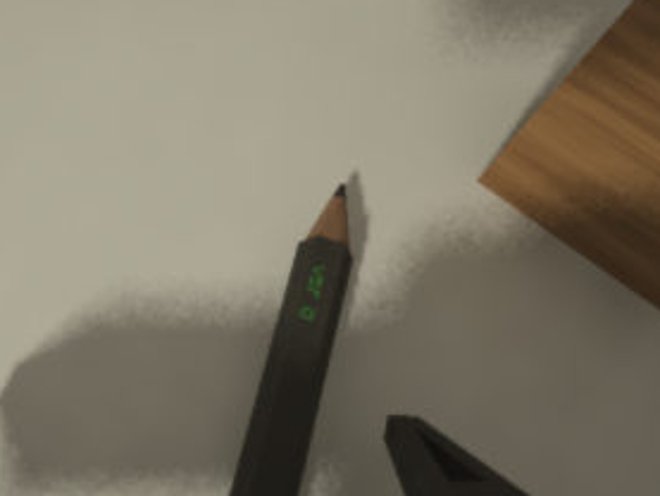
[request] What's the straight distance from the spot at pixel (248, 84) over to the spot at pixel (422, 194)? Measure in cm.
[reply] About 4.1 cm, straight-line.
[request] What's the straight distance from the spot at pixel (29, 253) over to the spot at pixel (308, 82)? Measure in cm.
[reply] About 6.6 cm, straight-line.
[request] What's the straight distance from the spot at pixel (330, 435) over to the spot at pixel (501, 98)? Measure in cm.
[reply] About 7.9 cm, straight-line.
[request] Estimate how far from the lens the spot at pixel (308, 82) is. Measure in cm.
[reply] It's roughly 13.4 cm from the lens.
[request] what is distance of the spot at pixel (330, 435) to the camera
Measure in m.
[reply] Its depth is about 0.104 m.
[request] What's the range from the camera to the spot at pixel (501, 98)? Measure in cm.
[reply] Around 14.2 cm.
